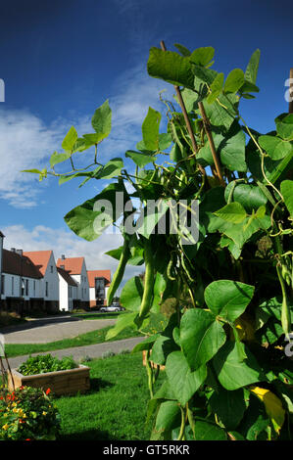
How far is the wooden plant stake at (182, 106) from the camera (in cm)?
64.6
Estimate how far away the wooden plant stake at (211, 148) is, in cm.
63.2
